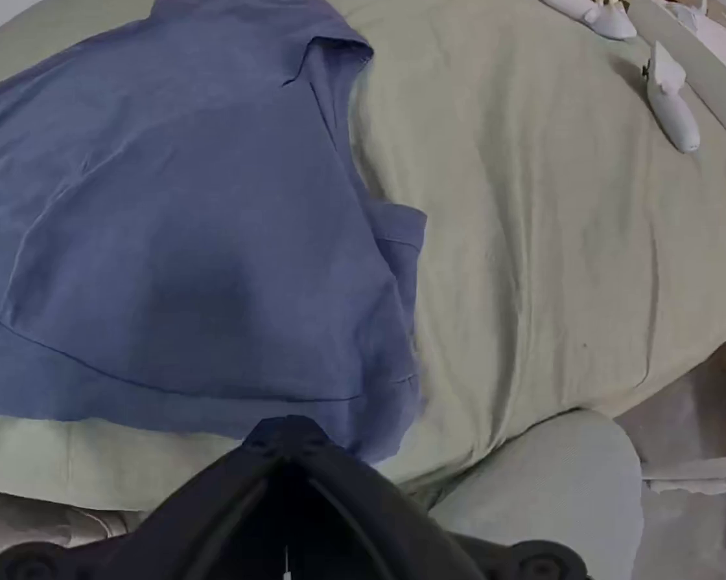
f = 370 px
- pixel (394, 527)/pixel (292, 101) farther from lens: pixel (292, 101)
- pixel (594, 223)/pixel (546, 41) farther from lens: pixel (546, 41)
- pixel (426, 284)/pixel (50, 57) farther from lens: pixel (50, 57)
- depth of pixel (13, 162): 20.9 cm
